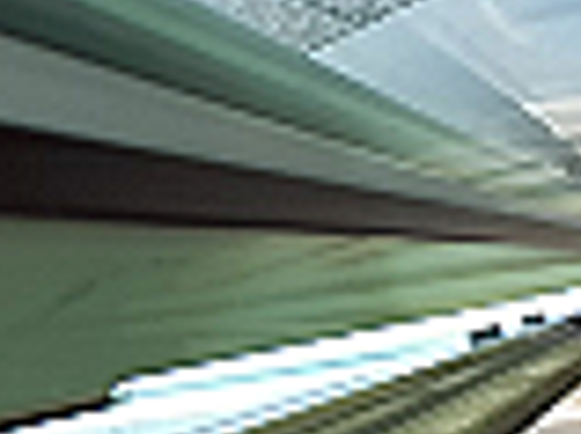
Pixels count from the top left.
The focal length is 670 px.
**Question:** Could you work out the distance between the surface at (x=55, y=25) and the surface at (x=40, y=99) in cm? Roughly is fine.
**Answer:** 2

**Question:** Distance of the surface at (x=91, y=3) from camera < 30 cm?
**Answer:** yes

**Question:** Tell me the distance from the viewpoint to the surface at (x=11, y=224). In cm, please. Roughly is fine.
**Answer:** 15

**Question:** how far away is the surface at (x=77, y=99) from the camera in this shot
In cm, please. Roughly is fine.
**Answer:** 16

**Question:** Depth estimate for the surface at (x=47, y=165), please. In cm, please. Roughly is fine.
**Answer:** 15

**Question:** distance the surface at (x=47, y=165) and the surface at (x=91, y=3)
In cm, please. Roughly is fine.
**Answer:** 4

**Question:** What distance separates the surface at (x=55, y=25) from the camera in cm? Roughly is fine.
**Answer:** 16

